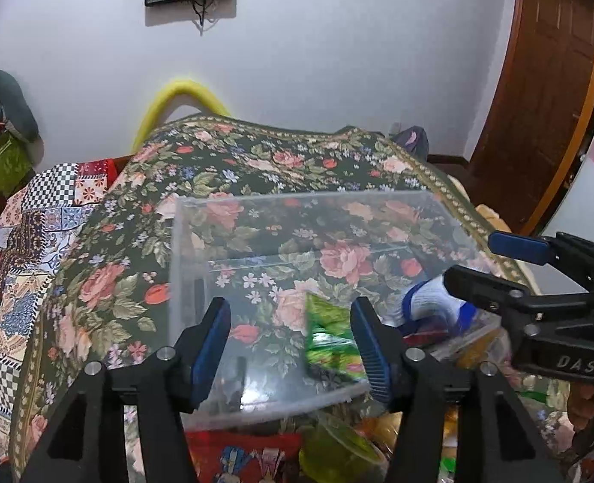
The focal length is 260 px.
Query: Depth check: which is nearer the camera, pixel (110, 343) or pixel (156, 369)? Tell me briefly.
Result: Pixel (156, 369) is closer to the camera.
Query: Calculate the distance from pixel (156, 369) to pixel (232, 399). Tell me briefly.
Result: Looks like 4.9 inches.
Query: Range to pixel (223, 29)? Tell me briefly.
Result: Somewhere near 33.9 inches.
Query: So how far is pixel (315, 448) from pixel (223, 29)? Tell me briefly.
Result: About 53.0 inches apart.
